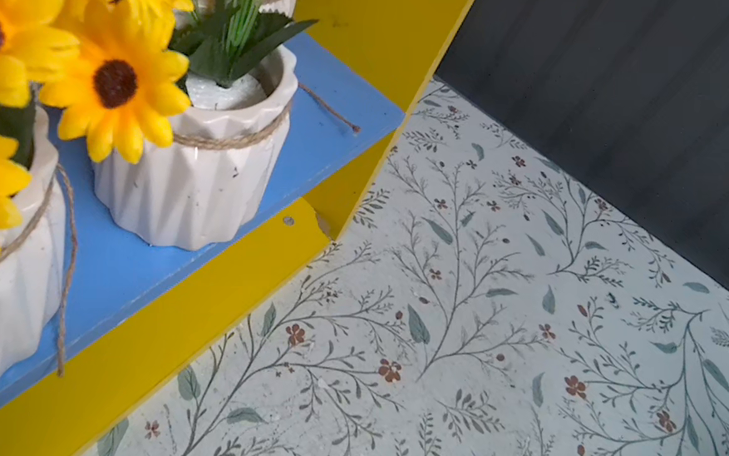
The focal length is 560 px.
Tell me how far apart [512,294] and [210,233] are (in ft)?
1.162

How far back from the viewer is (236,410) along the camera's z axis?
0.375 m

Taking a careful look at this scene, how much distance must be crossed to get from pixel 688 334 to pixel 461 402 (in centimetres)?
27.1

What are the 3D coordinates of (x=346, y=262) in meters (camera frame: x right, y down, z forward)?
(-0.020, 0.026, 0.488)

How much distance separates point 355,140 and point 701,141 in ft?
1.596

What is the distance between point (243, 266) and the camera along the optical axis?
1.412 feet

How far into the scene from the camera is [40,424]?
309 mm

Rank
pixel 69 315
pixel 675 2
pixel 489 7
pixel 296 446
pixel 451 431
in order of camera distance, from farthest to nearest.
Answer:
1. pixel 489 7
2. pixel 675 2
3. pixel 451 431
4. pixel 296 446
5. pixel 69 315

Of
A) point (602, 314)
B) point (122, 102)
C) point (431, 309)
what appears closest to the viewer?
point (122, 102)

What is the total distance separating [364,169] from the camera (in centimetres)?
44.2

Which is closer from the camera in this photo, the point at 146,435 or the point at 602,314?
the point at 146,435

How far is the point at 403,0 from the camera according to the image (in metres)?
0.366

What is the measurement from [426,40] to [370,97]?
0.050m

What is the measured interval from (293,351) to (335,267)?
8.6 cm

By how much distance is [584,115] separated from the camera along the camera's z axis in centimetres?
73.6

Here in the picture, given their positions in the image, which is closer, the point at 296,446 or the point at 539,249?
the point at 296,446

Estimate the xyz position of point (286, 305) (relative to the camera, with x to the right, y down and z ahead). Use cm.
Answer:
(-6.4, 5.6, 43.8)

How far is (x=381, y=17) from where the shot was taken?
1.246 ft

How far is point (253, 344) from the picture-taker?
40.8 cm

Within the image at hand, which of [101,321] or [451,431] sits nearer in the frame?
[101,321]

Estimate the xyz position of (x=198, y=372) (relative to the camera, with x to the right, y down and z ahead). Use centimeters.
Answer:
(-11.5, 9.2, 37.7)

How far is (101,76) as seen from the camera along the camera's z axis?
0.128 m

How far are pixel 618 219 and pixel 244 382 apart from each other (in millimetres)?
467
